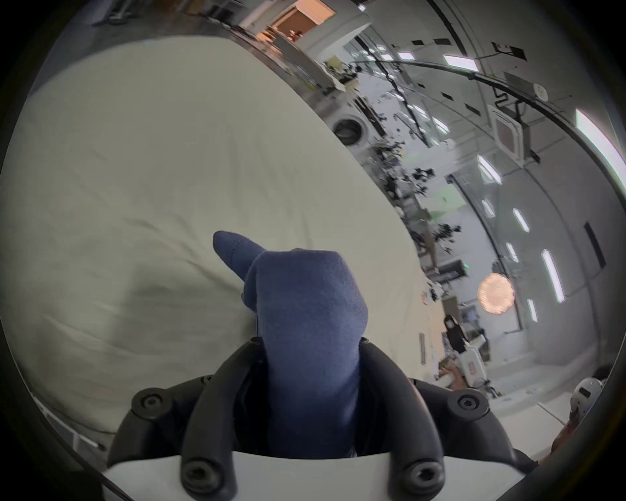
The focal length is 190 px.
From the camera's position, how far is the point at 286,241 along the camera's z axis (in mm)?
317

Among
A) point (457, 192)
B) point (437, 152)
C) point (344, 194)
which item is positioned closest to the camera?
point (344, 194)

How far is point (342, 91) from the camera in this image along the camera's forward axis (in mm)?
1377

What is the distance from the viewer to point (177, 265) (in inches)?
6.63

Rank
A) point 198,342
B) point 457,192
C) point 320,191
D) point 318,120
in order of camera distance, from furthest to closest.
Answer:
point 457,192 > point 318,120 > point 320,191 > point 198,342

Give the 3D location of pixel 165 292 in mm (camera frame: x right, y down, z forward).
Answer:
(-151, 43, 150)

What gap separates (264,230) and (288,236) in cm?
5.3

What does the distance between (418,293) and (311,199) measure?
37.47 inches

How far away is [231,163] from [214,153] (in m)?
0.035

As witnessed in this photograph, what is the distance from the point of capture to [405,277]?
0.868 meters

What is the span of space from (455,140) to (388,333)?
27.383ft

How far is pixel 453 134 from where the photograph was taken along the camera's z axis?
5403 mm

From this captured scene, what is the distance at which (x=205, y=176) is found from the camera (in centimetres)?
22.8

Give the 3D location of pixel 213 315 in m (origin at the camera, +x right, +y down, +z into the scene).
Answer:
(-0.112, 0.073, 0.183)

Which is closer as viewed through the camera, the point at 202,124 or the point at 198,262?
the point at 198,262

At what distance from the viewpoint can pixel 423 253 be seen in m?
2.363

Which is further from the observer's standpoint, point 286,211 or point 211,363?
point 286,211

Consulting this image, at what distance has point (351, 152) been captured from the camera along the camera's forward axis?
6.711 feet

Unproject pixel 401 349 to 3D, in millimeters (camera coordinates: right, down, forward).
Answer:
(316, 356, 563)

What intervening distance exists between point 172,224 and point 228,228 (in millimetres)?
77

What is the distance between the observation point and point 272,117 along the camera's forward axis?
434 mm

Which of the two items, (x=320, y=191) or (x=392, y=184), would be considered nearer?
(x=320, y=191)

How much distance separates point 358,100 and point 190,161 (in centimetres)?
203.7
